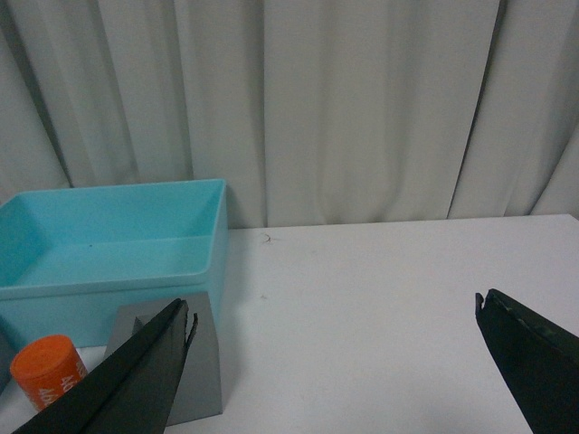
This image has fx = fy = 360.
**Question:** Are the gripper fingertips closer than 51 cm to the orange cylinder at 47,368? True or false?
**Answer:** true

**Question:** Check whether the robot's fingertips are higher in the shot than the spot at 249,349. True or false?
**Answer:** true

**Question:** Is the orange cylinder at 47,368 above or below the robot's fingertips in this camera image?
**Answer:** below

